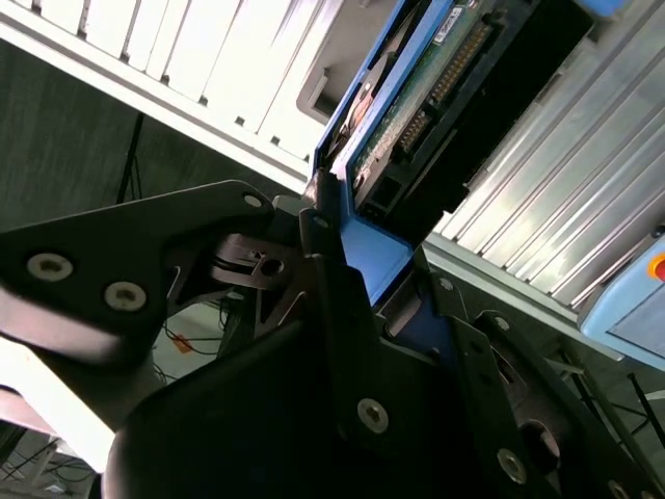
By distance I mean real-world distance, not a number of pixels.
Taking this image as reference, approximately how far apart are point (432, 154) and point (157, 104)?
0.367 metres

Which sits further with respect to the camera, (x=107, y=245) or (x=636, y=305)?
(x=636, y=305)

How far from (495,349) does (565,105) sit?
38.4 centimetres

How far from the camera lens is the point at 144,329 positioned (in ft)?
0.218

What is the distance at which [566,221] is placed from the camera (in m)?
0.472

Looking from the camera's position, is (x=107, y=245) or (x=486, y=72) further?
(x=486, y=72)

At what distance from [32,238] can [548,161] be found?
47.0cm

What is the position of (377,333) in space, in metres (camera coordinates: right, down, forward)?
(0.009, 0.017, 0.084)

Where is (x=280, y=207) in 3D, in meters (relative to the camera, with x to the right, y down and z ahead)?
(-0.015, -0.012, 0.119)

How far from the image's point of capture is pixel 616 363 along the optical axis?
1.651 m

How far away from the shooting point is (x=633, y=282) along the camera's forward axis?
46.8cm

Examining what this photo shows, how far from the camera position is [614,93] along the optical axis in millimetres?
398

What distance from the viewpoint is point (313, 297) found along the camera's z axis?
88 mm

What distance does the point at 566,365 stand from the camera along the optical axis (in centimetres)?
153.4

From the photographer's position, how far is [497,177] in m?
0.443

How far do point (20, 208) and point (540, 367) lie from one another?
1602mm

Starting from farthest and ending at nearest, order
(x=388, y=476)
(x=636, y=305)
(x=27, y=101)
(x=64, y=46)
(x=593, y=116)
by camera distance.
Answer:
(x=27, y=101) > (x=636, y=305) > (x=593, y=116) > (x=64, y=46) > (x=388, y=476)

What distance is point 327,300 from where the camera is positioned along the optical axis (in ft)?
0.275

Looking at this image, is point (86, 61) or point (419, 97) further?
point (86, 61)

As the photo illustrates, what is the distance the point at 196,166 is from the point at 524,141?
100.2 cm

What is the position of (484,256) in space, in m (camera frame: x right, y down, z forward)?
(0.185, 0.011, 0.497)

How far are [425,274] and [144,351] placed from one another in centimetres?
8.5

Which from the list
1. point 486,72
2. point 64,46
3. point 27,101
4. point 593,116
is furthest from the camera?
point 27,101
